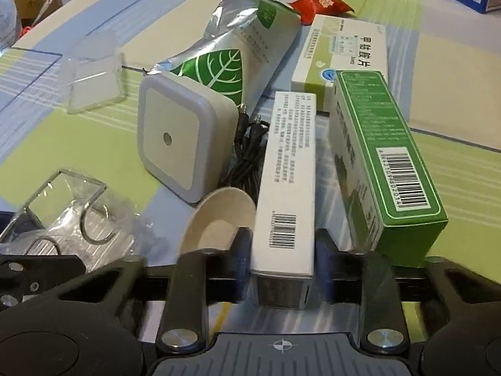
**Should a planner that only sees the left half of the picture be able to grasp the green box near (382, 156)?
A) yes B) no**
B

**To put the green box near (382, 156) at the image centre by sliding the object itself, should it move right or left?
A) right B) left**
B

